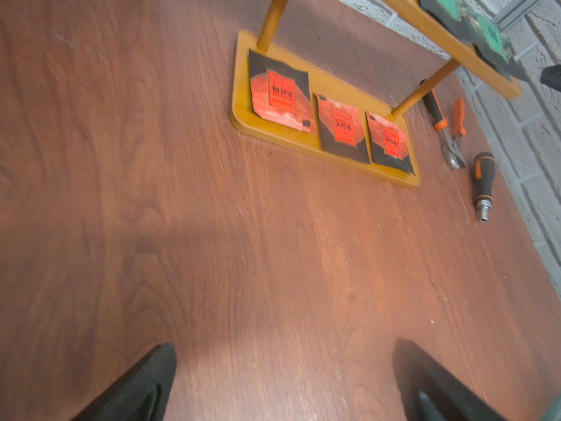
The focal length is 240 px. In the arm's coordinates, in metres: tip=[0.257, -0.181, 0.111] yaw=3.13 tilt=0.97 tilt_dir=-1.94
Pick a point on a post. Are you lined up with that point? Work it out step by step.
Post: at (264, 44)
Where the gripper would land if lowered vertically: (224, 340)
Offset right in the picture: about 0.012 m
Offset up in the picture: about 0.304 m
Picture right, in the arm's axes = (cos(yaw), sin(yaw)) = (cos(3.13), sin(3.13)) = (-1.000, 0.012)
Picture up, in the arm's axes = (-sin(yaw), cos(yaw)) = (-0.012, -1.000)
Move = offset right * picture right + offset up * picture up = 0.012 * (-1.000, 0.012) + 0.304 * (-0.012, -1.000) = (-0.016, -0.304) m
New position = tip + move = (0.257, -0.181) + (-0.016, -0.304) = (0.241, -0.485) m
Length of the move = sqrt((-0.016)^2 + (-0.304)^2) = 0.304 m
Lined up (within 0.02 m)? 0.304 >= 0.02, so no
